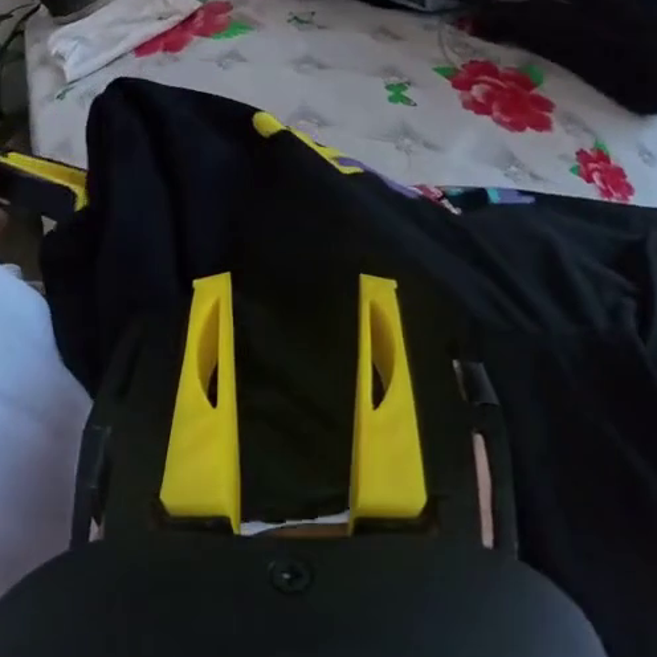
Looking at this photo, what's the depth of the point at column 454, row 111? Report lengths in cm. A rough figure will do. about 39 centimetres
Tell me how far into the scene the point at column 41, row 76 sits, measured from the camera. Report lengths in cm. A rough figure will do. about 46 centimetres
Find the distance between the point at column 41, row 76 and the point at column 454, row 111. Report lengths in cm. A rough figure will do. about 74 centimetres
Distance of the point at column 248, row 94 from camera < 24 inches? yes
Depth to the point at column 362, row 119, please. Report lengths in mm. about 383 millimetres
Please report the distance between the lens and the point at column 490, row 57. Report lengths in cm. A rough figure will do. about 42 centimetres
